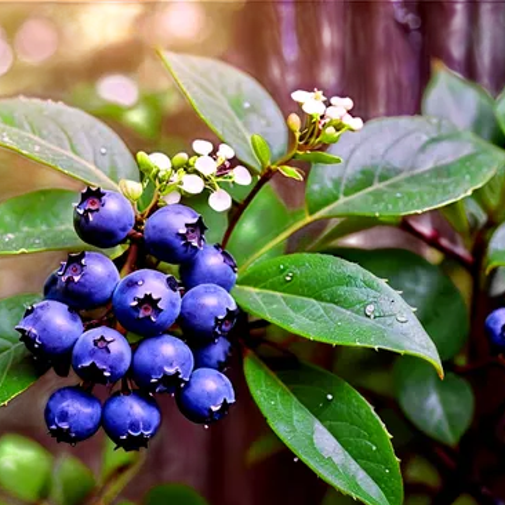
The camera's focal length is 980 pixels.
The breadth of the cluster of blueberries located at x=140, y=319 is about 4 centimeters.
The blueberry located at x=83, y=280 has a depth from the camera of 18 centimeters.
